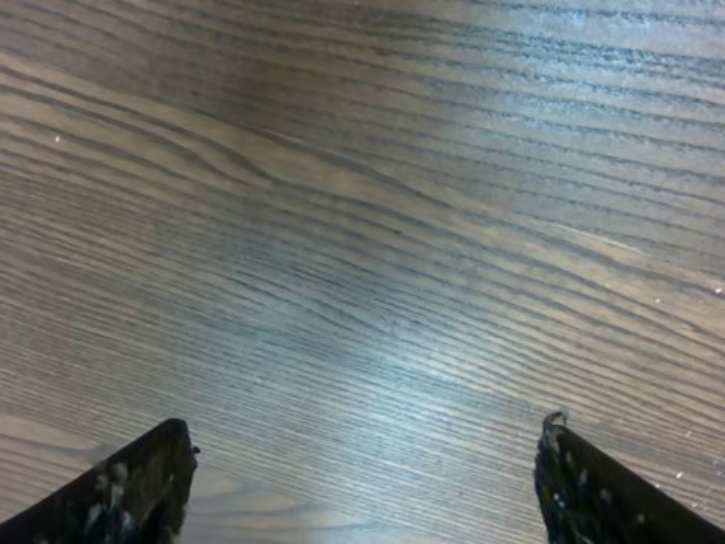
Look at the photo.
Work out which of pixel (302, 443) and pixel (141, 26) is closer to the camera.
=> pixel (141, 26)
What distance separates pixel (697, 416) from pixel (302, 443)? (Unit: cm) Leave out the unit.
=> 16.1
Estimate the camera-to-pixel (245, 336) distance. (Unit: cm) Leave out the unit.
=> 19.4
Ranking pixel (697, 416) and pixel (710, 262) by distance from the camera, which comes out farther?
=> pixel (697, 416)
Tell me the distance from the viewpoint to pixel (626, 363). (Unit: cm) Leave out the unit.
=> 18.2
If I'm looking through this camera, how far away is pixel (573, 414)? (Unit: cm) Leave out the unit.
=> 19.5
